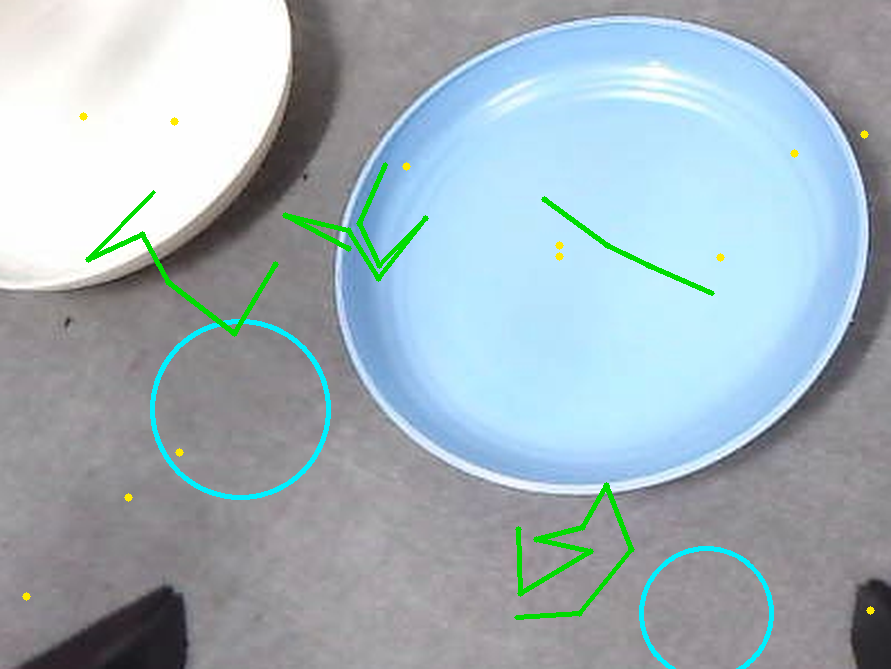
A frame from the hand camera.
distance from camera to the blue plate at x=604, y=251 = 40.0 cm
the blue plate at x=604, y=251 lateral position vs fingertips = right by 3.3 cm
